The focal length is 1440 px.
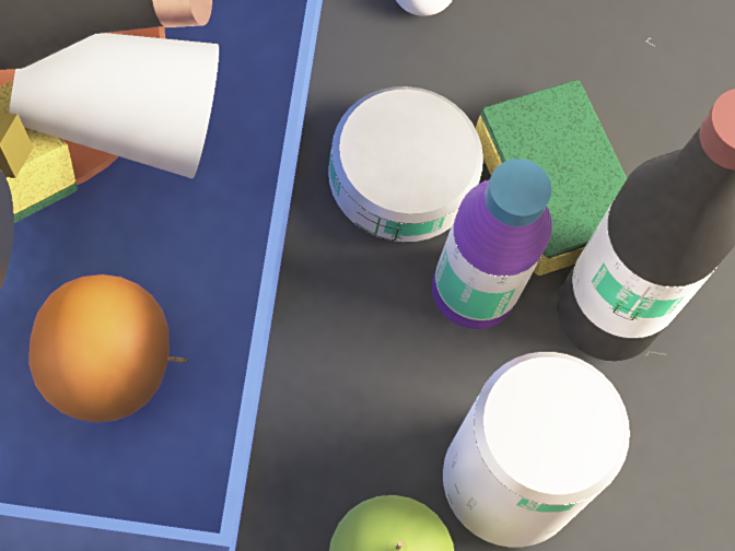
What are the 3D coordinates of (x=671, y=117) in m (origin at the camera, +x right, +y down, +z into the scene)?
(0.183, -0.095, 0.861)

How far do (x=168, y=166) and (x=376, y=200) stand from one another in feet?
0.395

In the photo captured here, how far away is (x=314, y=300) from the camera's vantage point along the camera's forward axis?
797 millimetres

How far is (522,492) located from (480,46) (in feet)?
1.042

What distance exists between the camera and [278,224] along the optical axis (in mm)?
681

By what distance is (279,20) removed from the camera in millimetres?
857

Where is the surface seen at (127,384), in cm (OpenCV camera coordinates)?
(-11.8, 5.3, 70.5)

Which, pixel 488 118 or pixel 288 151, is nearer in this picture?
pixel 288 151

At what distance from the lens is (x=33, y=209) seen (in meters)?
0.746

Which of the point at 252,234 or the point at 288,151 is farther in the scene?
the point at 252,234

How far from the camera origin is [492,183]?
683mm

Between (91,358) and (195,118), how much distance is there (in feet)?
0.418

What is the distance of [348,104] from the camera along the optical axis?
844 mm

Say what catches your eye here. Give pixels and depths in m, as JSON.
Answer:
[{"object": "can", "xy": [404, 163], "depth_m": 0.794}, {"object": "cup", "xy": [124, 97], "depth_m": 0.703}]

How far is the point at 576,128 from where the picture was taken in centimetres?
81.5

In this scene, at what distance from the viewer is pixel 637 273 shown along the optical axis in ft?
2.272

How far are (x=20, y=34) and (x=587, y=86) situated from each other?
359 mm
